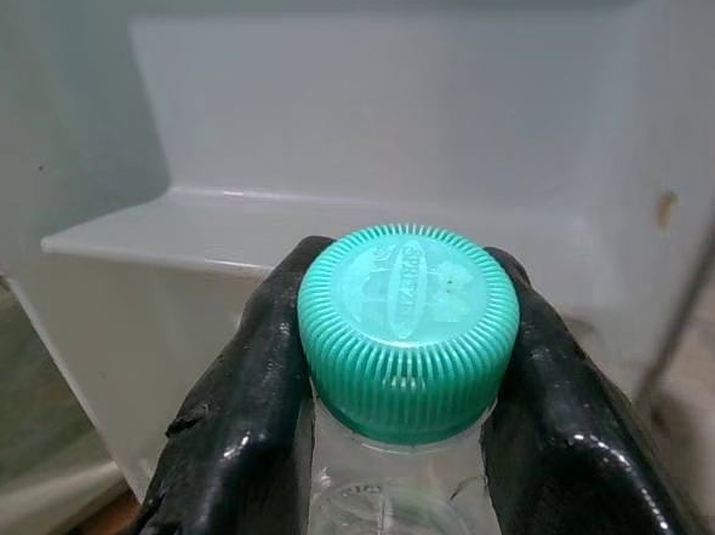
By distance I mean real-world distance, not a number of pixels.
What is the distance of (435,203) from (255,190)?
109mm

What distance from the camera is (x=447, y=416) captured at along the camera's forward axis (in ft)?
0.219

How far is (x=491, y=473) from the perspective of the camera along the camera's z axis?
7.5cm

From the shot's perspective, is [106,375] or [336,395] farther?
[106,375]

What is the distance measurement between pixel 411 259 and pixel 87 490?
0.636 metres

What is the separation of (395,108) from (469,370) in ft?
0.642

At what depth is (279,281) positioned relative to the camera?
0.076 m

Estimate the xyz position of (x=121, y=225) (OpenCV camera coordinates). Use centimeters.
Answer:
(-13.9, -2.5, 28.9)

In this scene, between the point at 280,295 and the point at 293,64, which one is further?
the point at 293,64

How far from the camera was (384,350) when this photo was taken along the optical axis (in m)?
0.064

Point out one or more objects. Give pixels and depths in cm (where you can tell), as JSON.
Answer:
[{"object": "green cap", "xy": [406, 323], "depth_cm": 6.6}, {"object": "clear bottle", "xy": [392, 507]}]

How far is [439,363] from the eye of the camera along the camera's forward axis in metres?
0.063

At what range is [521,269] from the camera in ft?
0.281

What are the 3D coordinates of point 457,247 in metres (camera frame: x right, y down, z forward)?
(0.016, -0.003, 0.078)

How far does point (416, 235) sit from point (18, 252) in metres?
0.293

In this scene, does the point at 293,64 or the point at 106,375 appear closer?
the point at 293,64

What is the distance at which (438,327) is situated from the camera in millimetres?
66

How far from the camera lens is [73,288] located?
32.2 cm
